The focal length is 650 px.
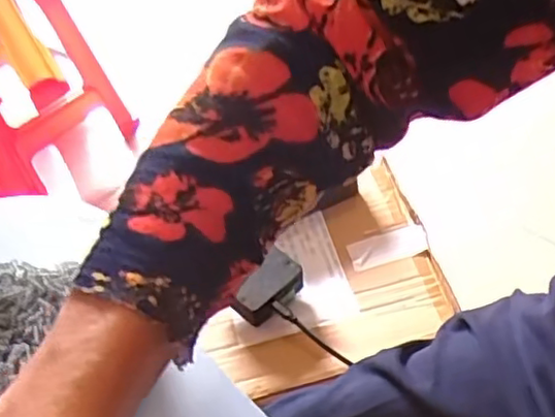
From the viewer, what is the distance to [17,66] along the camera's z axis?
2001mm

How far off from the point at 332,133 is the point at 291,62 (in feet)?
0.108

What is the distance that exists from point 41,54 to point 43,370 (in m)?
1.874

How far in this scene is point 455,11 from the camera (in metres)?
0.254

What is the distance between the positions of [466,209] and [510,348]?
152 millimetres

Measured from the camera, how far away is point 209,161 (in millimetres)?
249

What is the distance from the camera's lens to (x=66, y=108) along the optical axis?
66.70 inches

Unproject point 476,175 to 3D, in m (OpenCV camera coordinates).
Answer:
(0.174, -0.029, 0.557)

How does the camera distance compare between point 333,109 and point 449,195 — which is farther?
point 449,195

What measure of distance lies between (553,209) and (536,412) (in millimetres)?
209

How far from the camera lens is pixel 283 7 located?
27.5cm

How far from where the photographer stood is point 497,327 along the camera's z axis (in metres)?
0.486

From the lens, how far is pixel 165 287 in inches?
8.98

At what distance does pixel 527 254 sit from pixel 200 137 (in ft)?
1.386

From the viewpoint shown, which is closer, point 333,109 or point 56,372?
point 56,372

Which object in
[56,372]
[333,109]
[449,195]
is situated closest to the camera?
[56,372]

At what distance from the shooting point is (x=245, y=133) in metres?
0.255

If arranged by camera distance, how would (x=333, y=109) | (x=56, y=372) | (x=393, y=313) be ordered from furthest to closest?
(x=393, y=313) → (x=333, y=109) → (x=56, y=372)

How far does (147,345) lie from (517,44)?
0.195 m

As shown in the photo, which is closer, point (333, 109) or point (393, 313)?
point (333, 109)

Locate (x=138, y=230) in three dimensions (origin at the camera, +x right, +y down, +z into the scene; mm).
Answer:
(-47, 9, 240)

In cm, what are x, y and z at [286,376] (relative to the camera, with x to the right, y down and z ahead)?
(0.9, 16.4, 62.5)

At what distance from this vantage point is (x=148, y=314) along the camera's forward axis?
0.222 meters
